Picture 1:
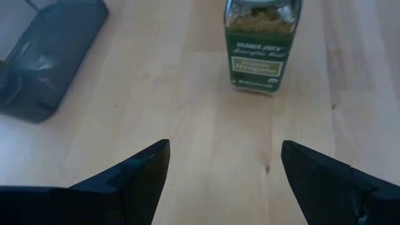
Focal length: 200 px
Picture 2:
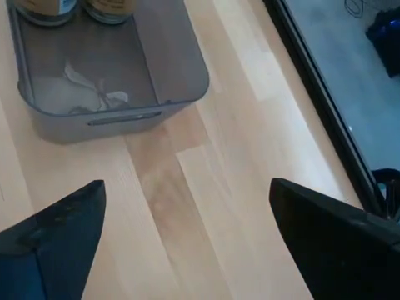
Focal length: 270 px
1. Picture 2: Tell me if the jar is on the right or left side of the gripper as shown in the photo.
Left
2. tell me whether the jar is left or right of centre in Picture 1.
Right
